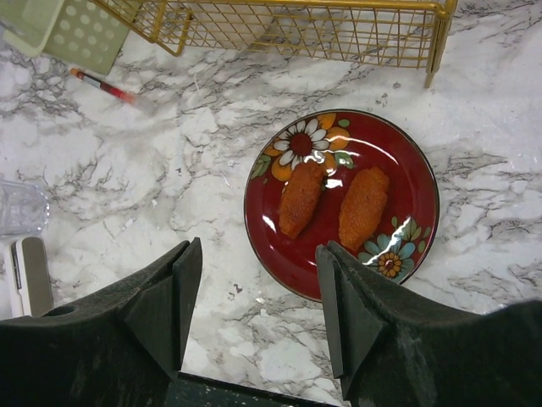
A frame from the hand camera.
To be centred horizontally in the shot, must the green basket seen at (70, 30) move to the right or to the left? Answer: right
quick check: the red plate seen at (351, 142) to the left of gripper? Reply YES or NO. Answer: NO
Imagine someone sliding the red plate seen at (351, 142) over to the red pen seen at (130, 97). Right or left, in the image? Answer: left
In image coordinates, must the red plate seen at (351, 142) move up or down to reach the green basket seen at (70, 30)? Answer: up
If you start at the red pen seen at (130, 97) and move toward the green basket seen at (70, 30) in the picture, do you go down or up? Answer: up
